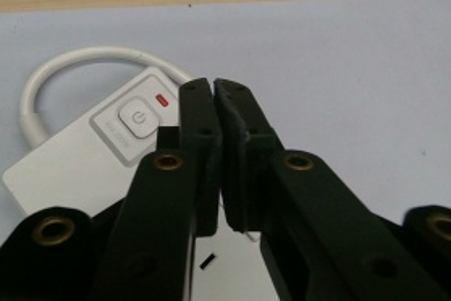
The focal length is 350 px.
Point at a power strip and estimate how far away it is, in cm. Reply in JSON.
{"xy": [75, 173], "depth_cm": 14.7}
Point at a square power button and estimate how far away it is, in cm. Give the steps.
Position in the image: (138, 117)
Endpoints: (128, 129), (149, 108)
Size in the image = sqrt((149 - 128)^2 + (129 - 108)^2) = 30 px
Actual size ≈ 1.3 cm
Depth = focal length * actual size / size in the image = 350 * 1.3 / 30 = 15.2 cm
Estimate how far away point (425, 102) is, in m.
0.215
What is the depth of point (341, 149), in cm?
19.5
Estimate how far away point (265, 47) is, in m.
0.214
